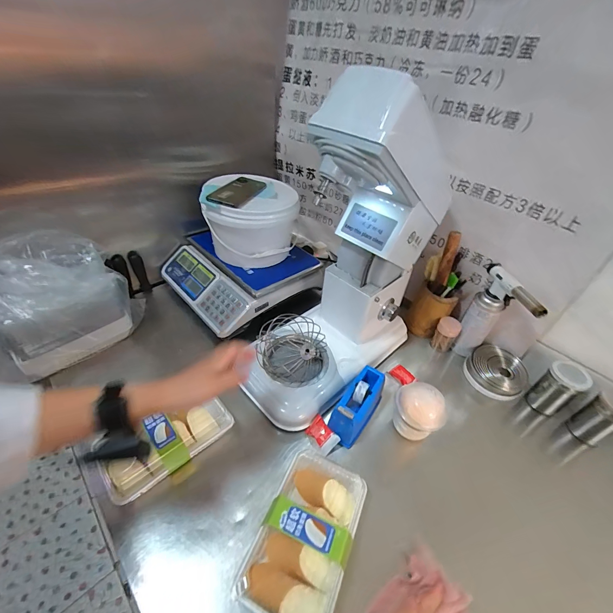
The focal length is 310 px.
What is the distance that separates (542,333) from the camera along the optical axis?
0.654 meters

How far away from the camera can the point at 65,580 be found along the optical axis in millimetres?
955

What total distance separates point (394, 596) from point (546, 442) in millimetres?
517

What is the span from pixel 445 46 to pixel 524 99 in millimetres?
180

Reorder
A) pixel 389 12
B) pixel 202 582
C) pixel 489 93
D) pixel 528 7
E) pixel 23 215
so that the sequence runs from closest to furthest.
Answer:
pixel 202 582 < pixel 528 7 < pixel 489 93 < pixel 389 12 < pixel 23 215

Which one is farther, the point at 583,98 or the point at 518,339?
the point at 518,339

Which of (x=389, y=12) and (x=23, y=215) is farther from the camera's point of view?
(x=23, y=215)

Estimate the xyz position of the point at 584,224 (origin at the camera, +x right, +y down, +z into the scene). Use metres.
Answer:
(0.486, -0.143, 0.534)

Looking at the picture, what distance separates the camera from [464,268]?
72.0cm

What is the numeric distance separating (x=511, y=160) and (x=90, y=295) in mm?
846

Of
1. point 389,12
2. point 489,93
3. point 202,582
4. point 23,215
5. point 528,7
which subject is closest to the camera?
point 202,582

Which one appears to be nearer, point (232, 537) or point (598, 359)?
point (232, 537)

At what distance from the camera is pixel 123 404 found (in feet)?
1.141

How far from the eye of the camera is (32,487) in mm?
1108

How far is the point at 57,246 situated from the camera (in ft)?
1.937

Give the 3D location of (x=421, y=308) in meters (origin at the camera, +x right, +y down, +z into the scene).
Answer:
(0.282, 0.005, 0.748)

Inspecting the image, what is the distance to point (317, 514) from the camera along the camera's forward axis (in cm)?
43.9

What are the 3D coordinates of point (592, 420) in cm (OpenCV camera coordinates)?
(55.4, 22.1, 59.3)

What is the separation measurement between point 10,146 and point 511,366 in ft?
5.034

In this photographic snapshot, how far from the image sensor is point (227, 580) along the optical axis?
16.77 inches

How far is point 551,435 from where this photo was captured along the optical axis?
682 mm

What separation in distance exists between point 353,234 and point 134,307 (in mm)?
577

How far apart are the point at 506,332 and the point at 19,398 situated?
861 millimetres
